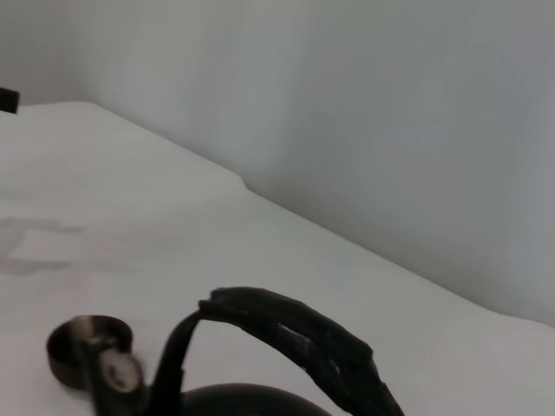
camera to the spot at pixel x=91, y=78 distance pls
In cm, please. 97.3
what is distance of the spot at pixel x=105, y=26 to the camera
In cm, please. 89.0
Let me know the depth of the spot at pixel x=538, y=237. In cm, please. 47.4
Tell me how much more distant the spot at pixel x=68, y=79 is than the spot at pixel x=203, y=146. In cm, please. 25.1
From where this photo was taken, how far away is the spot at pixel x=277, y=288 in cm? 47.8
Find the depth of the spot at pixel x=190, y=94. In cm, please. 77.7
